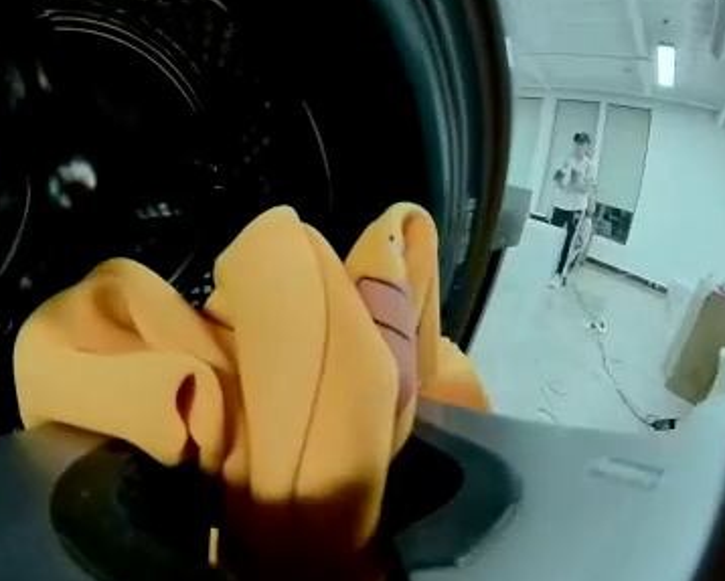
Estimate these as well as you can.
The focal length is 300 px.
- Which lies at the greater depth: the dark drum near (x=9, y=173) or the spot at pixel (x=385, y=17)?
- The dark drum near (x=9, y=173).
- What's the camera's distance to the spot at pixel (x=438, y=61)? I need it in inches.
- 4.6 inches.
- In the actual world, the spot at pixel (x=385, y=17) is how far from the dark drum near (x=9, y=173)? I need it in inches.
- 19.3 inches.
